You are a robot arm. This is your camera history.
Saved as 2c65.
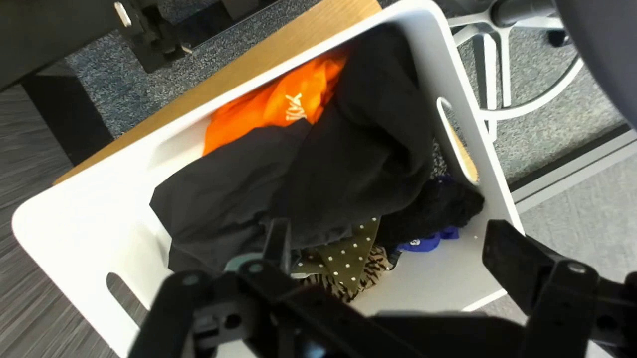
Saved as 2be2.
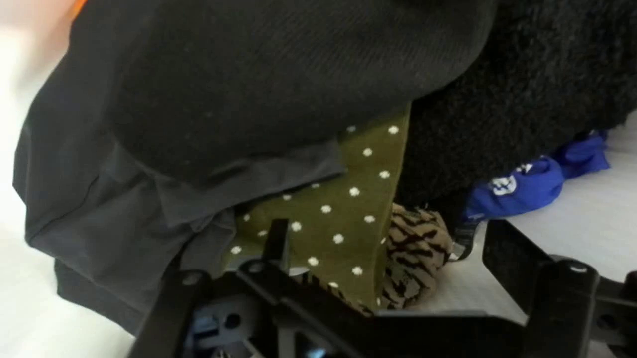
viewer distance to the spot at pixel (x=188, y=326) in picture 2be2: 89 millimeters
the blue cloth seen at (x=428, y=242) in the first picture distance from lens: 442 millimeters
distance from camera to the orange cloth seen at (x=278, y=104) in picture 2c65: 389 millimeters
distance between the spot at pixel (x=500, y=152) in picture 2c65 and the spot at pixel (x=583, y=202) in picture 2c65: 427 millimeters
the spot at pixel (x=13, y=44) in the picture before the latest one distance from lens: 338 millimeters
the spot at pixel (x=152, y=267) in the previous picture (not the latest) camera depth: 440 millimeters
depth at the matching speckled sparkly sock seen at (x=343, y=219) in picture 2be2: 162 millimeters
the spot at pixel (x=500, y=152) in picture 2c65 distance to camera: 1286 millimeters
